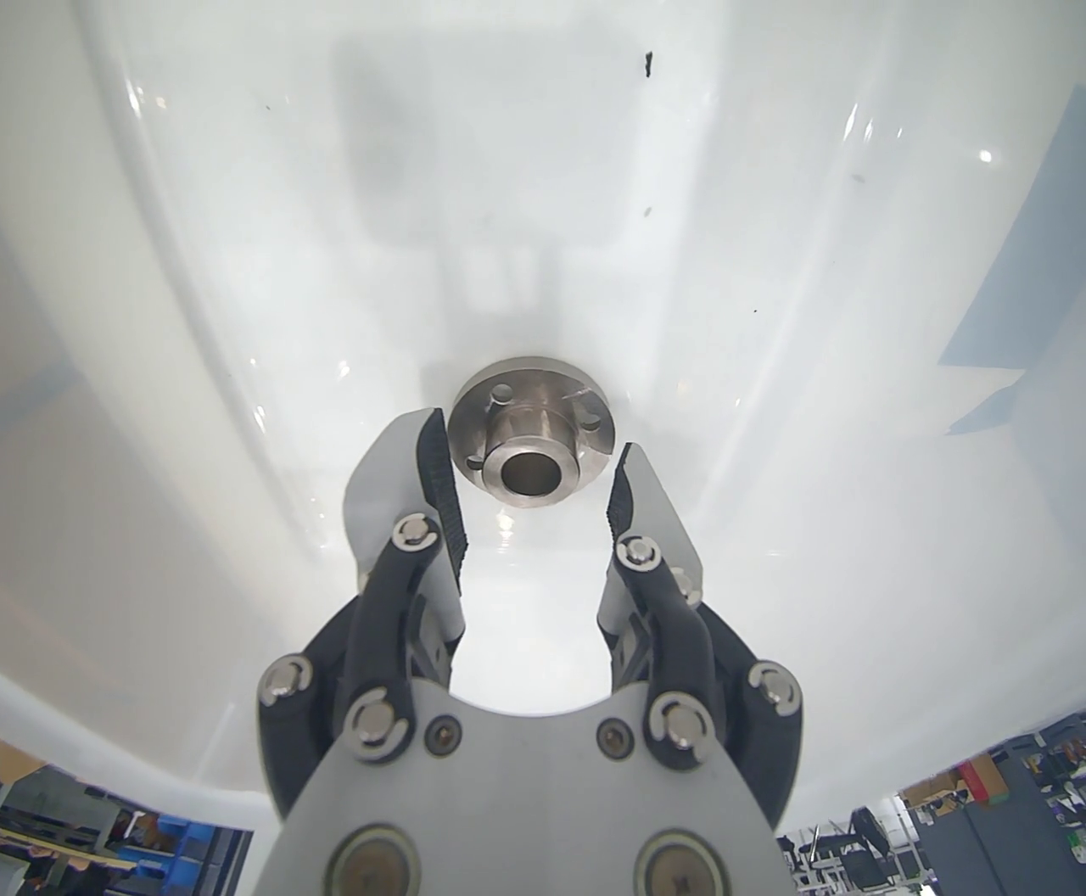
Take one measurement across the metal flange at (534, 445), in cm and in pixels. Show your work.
Actual size ~ 4.7 cm
Edge pixels: (506, 360), (554, 503)
Size in the image = sqrt((554 - 506)**2 + (503 - 360)**2) = 151 px
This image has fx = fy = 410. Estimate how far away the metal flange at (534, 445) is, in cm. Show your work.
Depth = focal length * actual size / size in the image = 410 * 4.7 / 151 = 12.8 cm
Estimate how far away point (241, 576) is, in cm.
19.1
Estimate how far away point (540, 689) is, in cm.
28.6
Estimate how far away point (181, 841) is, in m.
3.086
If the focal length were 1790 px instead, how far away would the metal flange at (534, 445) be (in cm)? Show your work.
Depth = focal length * actual size / size in the image = 1790 * 4.7 / 151 = 55.7 cm
